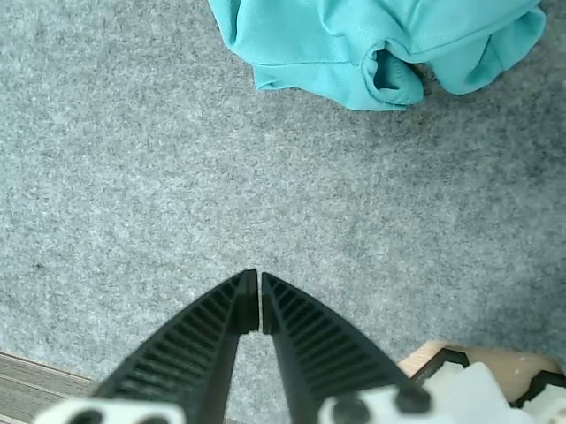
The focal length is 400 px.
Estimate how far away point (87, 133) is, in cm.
26.5
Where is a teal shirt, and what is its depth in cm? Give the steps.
Location: (380, 45)
Edge pixels: (237, 55), (526, 55)
Apparent size = 526 - 237 = 289 px
Physical size ≈ 14.1 cm
Distance from the camera = focal length × physical size / apparent size = 400 × 14.1 / 289 = 19.5 cm
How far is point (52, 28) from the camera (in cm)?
25.9
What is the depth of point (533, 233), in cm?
21.6
